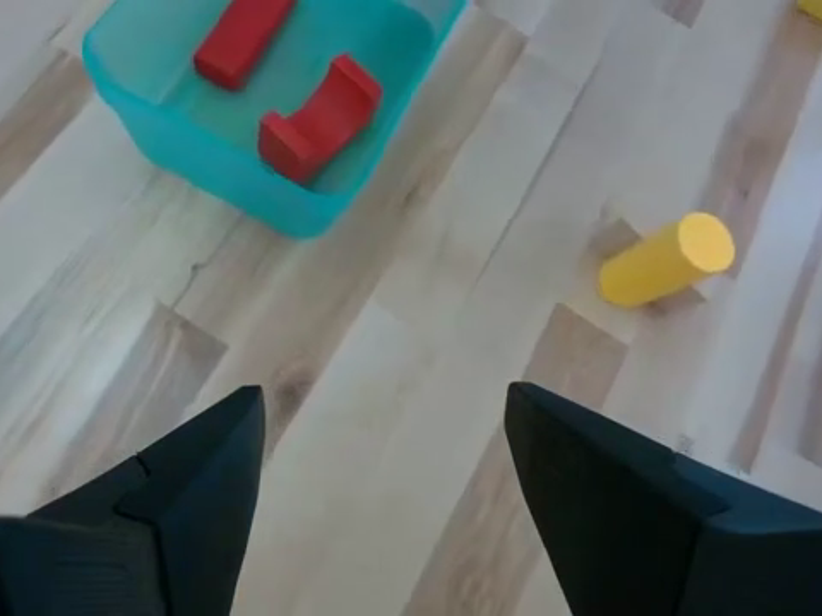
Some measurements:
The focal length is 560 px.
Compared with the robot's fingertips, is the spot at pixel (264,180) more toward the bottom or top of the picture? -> Top.
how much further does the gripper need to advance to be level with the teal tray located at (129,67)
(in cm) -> 17.9 centimeters.
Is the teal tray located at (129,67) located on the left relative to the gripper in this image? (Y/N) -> Y.
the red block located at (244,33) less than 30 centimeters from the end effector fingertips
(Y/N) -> Y.
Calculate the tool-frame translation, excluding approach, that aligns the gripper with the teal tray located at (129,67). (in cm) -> Left by 10.5 centimeters, up by 7.5 centimeters.
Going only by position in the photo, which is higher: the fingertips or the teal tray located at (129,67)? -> The teal tray located at (129,67).
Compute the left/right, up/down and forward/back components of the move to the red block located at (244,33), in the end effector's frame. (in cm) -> Left by 5.9 centimeters, up by 9.5 centimeters, forward by 22.7 centimeters.
